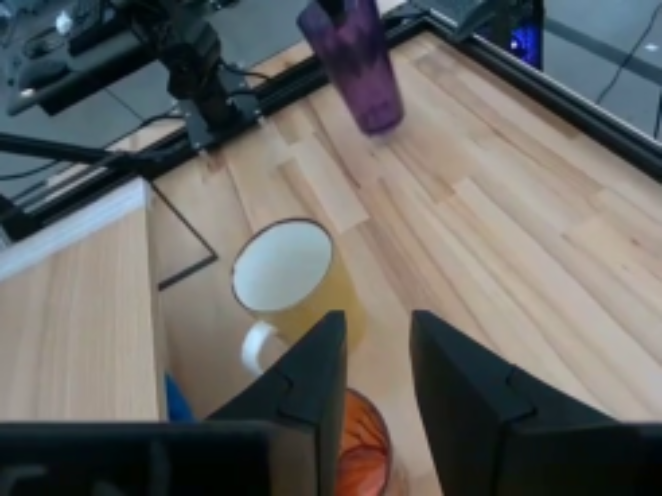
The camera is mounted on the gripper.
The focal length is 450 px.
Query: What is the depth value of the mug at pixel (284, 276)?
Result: around 14.8 in
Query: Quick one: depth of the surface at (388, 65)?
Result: around 20.8 in
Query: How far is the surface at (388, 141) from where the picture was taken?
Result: around 23.7 in
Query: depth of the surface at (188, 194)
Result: around 26.8 in
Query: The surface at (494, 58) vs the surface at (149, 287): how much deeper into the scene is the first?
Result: around 10.1 in
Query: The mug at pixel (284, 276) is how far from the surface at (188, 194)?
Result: around 14.6 in
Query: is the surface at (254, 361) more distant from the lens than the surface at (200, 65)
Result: no
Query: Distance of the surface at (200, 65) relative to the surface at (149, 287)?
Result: around 16.0 in
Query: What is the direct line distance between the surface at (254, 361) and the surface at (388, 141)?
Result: around 14.7 in
